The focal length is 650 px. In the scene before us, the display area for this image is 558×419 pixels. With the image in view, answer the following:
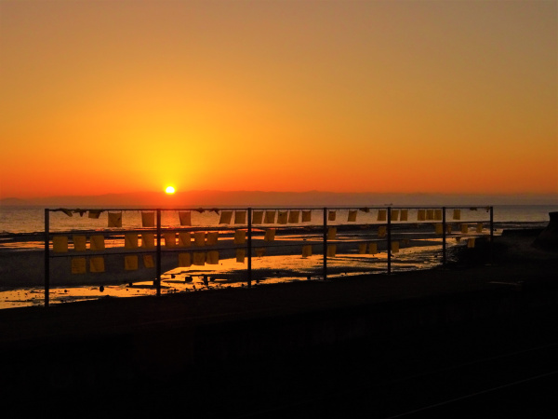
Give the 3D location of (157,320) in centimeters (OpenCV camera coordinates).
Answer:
(-189, 173, 1009)

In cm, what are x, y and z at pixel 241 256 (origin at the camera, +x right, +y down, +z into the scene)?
(-84, 105, 1449)

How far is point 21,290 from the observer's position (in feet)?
79.3

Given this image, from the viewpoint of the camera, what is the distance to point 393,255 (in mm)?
39406

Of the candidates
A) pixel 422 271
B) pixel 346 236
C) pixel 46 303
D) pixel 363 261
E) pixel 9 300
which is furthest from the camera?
pixel 346 236

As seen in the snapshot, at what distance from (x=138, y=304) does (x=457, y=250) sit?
3690 cm

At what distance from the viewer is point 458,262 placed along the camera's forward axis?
3588cm

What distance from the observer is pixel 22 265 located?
34.1 metres

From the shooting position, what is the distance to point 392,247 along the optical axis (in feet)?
56.9

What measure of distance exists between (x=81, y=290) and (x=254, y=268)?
33.3 feet

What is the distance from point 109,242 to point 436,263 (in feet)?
96.2

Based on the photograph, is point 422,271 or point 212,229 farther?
point 422,271

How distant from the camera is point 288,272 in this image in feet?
97.7

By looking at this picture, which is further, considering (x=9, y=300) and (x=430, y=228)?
(x=430, y=228)

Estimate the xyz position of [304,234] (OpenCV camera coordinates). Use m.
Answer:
(2.65, 2.55, 67.25)

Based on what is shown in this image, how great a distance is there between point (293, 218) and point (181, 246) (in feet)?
10.9

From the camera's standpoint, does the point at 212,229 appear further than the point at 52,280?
No

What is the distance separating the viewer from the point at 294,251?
141 ft

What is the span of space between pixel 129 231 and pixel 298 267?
19843 mm

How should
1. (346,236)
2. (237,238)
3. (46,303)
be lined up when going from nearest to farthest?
1. (46,303)
2. (237,238)
3. (346,236)

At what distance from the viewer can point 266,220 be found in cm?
1506

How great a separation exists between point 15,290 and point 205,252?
13.9 metres

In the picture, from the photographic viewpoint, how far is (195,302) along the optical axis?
12.1m
